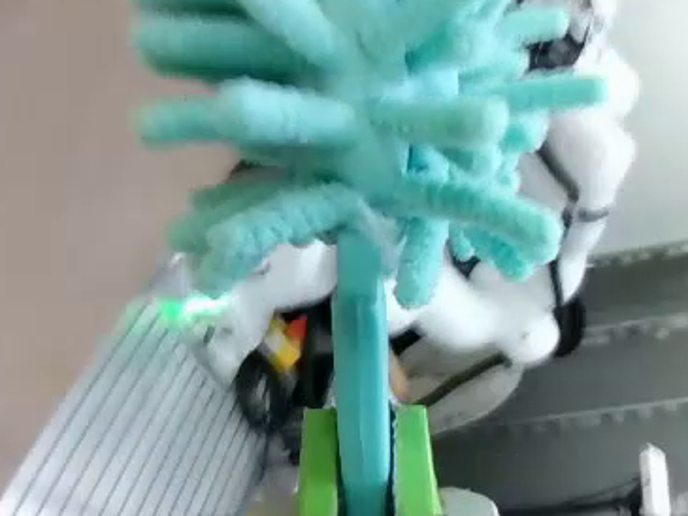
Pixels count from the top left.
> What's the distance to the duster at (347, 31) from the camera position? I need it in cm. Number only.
11.0
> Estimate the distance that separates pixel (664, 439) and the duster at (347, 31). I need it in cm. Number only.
330.8
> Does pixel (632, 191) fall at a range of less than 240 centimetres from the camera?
no
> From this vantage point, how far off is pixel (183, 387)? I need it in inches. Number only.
41.9
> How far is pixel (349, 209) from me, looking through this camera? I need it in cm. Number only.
11.6
